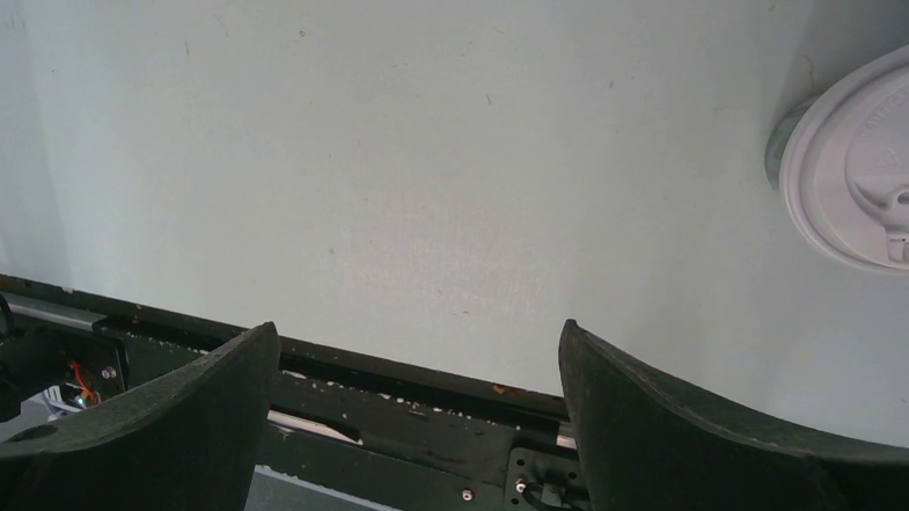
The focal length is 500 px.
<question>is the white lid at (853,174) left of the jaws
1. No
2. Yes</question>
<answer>1</answer>
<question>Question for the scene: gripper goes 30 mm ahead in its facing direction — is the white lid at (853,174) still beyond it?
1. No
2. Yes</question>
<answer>2</answer>
